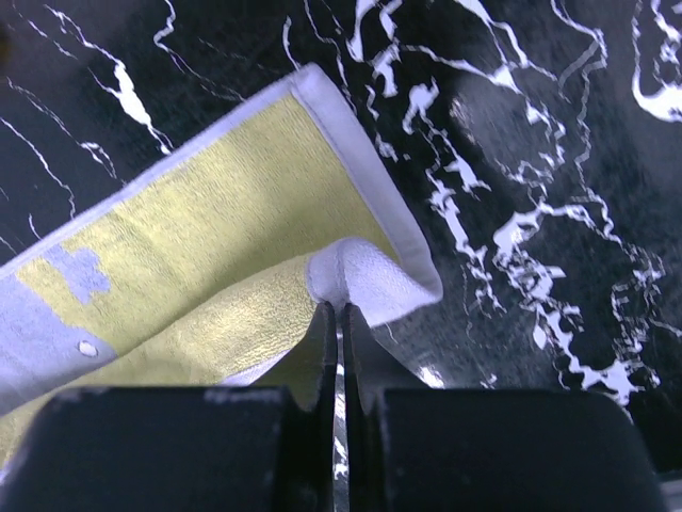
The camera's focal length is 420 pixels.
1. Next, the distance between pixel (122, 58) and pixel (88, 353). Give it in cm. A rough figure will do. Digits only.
20
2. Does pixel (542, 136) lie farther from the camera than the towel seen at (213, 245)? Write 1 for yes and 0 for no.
0
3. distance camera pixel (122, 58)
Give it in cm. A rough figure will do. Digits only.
19
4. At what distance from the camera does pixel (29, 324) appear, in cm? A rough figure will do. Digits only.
29
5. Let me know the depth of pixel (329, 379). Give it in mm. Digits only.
82
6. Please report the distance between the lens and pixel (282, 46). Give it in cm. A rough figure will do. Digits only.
18
